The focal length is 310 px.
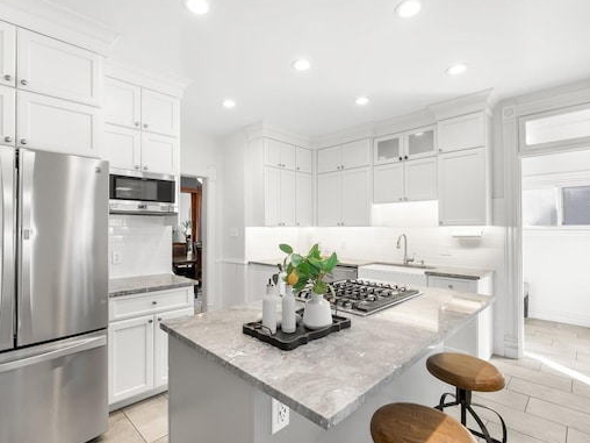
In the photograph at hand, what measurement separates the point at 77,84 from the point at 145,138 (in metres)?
0.76

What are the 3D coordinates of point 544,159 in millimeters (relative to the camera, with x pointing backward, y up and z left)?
(-4958, 941, -3794)

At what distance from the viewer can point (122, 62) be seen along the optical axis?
8.41 feet

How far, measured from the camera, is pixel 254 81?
9.85 ft

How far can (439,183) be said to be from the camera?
3746 mm

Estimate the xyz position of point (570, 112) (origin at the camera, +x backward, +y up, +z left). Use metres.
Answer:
(-3.23, 1.08, -2.72)

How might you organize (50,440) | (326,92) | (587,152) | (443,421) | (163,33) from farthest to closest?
(587,152) > (326,92) > (163,33) > (50,440) > (443,421)

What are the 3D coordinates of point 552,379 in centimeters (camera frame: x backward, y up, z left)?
(-307, -150, -243)

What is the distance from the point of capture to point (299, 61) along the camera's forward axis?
2.63 metres

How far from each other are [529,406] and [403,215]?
8.01 feet

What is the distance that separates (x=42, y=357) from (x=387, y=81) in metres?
3.48

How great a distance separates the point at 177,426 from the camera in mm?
1492

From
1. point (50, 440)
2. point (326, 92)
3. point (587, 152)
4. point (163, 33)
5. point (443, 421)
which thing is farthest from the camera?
point (587, 152)

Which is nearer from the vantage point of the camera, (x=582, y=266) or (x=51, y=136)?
(x=51, y=136)

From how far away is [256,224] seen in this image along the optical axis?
14.3 feet

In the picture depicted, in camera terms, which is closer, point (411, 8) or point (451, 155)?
point (411, 8)

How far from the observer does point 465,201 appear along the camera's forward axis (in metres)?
3.58

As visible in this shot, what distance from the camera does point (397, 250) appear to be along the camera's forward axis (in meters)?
4.48

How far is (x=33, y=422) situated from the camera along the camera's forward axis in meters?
1.75

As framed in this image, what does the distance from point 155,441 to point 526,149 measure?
432cm

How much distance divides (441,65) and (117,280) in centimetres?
348

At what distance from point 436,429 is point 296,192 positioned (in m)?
3.81

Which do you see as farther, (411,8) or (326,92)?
(326,92)
